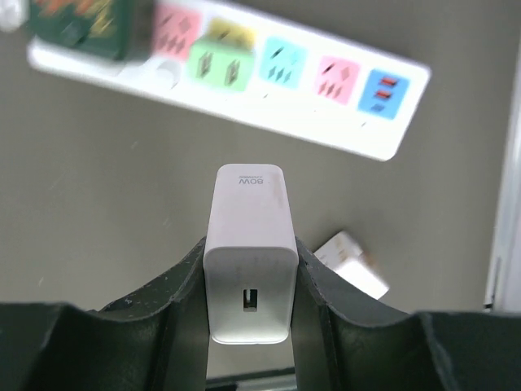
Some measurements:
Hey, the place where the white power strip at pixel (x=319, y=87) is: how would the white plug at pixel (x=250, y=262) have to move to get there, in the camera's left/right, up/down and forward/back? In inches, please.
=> 1.9 to the right; 4.2 up; 5.6 forward
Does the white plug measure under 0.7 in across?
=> nope
